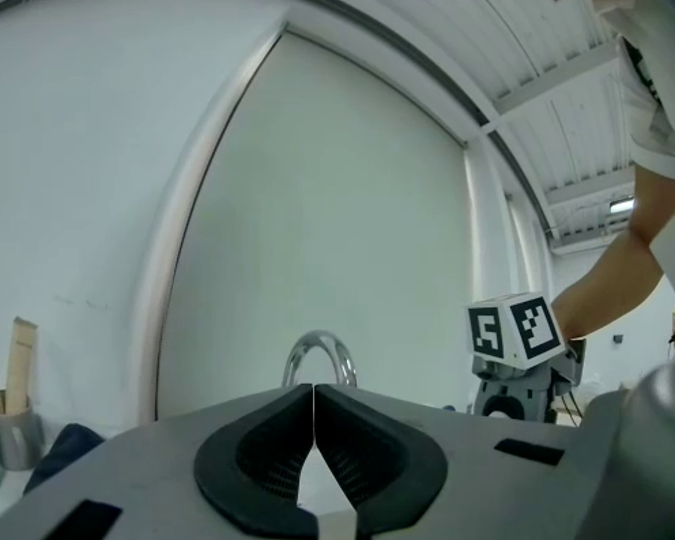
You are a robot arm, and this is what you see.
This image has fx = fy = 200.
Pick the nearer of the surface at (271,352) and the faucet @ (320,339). faucet @ (320,339)
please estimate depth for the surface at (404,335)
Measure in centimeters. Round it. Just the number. 70
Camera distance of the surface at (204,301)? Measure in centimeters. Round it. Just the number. 40
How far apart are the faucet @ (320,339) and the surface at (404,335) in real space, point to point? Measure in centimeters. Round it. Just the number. 55
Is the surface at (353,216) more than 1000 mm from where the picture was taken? no
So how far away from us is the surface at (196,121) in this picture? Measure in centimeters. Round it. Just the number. 32
